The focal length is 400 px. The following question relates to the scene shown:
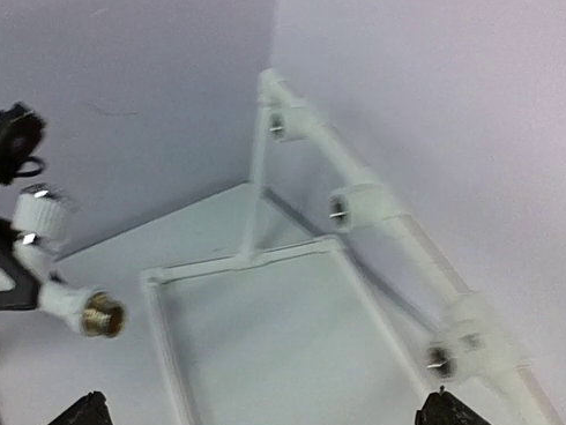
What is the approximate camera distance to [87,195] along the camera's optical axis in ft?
2.429

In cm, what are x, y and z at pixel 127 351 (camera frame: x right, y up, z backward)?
(-25.6, -23.1, -59.8)

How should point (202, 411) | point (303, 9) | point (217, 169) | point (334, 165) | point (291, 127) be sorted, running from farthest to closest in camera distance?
point (217, 169), point (303, 9), point (202, 411), point (291, 127), point (334, 165)

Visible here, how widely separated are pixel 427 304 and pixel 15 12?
883mm

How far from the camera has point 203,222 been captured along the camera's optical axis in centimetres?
87.2

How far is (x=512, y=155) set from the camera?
0.524 metres

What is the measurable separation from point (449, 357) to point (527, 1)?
48.1 cm

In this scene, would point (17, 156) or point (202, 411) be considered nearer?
point (17, 156)

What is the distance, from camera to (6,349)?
547 mm

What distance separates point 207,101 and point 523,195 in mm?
648

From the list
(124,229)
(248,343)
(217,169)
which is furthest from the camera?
(217,169)

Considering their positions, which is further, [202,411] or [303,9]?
[303,9]

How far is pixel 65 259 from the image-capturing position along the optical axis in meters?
0.730

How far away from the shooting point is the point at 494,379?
0.688 ft

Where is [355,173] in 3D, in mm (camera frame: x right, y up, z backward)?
(66, 35, -360)

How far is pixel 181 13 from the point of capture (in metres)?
0.665

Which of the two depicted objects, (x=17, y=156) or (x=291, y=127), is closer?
(x=17, y=156)

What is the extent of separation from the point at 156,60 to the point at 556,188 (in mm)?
712

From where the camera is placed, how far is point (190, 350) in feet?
2.041

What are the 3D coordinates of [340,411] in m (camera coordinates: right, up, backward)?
(0.092, -0.311, -0.567)

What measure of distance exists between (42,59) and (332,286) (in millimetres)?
669

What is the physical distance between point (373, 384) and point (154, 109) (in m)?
0.655

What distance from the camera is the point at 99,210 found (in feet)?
2.570
